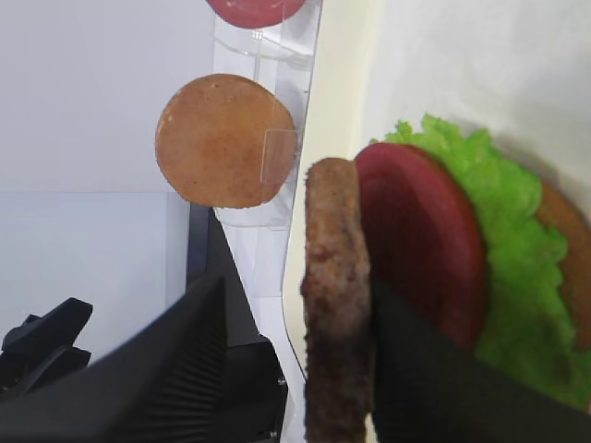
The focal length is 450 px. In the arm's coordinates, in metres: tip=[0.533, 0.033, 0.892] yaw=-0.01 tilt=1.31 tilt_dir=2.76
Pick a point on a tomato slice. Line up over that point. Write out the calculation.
Tomato slice: at (420, 240)
Spot straight below the gripper: (433, 292)
Gap right in the image ≈ -0.005 m
Gap up in the image ≈ 0.015 m
Image right, in the arm's axes = (cos(yaw), sin(yaw)) = (cos(-0.01), sin(-0.01)) = (1.000, -0.010)
Image up, in the arm's axes = (-sin(yaw), cos(yaw)) = (0.010, 1.000)
Move = gap right × image right + gap up × image up = -0.005 × (1.000, -0.010) + 0.015 × (0.010, 1.000) = (-0.005, 0.015) m
Goal = tip + move = (0.533, 0.033) + (-0.005, 0.015) = (0.528, 0.048) m
Length of the move = √((-0.005)² + 0.015²) = 0.016 m
Lined up before the move (within 0.02 m)? 0.016 < 0.02, so yes
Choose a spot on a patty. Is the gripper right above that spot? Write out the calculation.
Patty: at (337, 305)
Spot straight below the gripper: (433, 292)
Gap right in the image ≈ 0.025 m, after correcting for the viewing angle (in raw pixels, the point is left of the landing spot)
Gap up in the image ≈ 0.004 m
Image right, in the arm's axes = (cos(yaw), sin(yaw)) = (cos(-0.01), sin(-0.01)) = (1.000, -0.010)
Image up, in the arm's axes = (-sin(yaw), cos(yaw)) = (0.010, 1.000)
Move = gap right × image right + gap up × image up = 0.025 × (1.000, -0.010) + 0.004 × (0.010, 1.000) = (0.025, 0.004) m
Goal = tip + move = (0.533, 0.033) + (0.025, 0.004) = (0.558, 0.037) m
Length of the move = √(0.025² + 0.004²) = 0.025 m
Lined up (within 0.02 m)? 0.025 ≥ 0.02, so no
